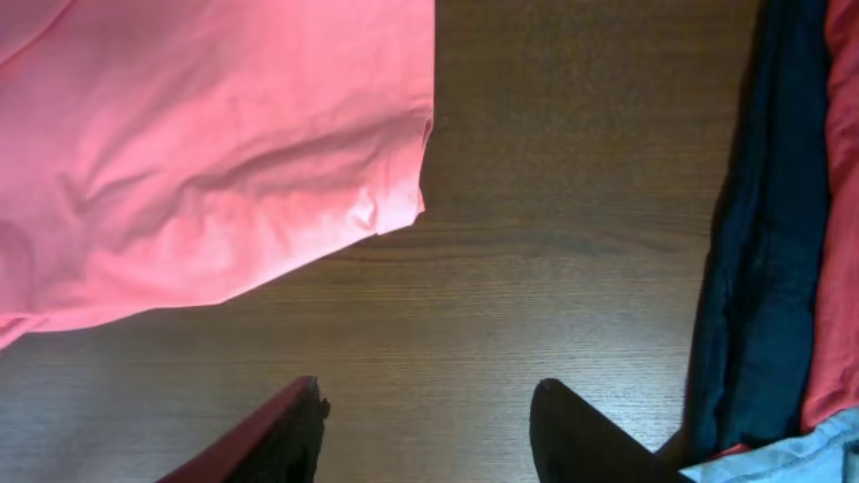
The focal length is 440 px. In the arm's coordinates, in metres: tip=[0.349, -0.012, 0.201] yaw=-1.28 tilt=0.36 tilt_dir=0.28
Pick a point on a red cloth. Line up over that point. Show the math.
Red cloth: at (834, 380)
Where the gripper would land: (425, 269)
Offset right in the picture ≈ 0.271 m
Offset up in the picture ≈ -0.068 m
Picture right, in the arm's axes = (cos(yaw), sin(yaw)) = (cos(-1.28), sin(-1.28)) = (0.287, -0.958)
Picture up, in the arm's axes = (-sin(yaw), cos(yaw)) = (0.958, 0.287)
Move = offset right × picture right + offset up × picture up = 0.271 × (0.287, -0.958) + (-0.068) × (0.958, 0.287) = (0.013, -0.279) m
New position = tip + move = (0.349, -0.012) + (0.013, -0.279) = (0.362, -0.291) m
Distance to move = √(0.013² + (-0.279)²) = 0.279 m
Lined up to begin with (within 0.02 m)? 0.279 ≥ 0.02, so no
